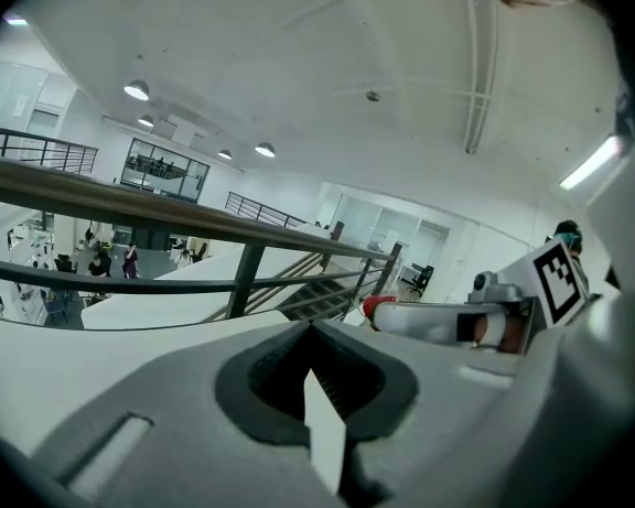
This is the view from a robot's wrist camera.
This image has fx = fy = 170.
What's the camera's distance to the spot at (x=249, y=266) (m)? ~0.551m
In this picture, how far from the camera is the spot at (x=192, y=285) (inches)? ~16.6in
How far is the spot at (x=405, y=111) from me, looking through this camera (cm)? ~229.8cm
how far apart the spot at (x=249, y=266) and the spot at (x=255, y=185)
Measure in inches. ~281.4in
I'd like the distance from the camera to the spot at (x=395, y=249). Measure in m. ~3.157m
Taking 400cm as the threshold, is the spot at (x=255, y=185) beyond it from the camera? Yes
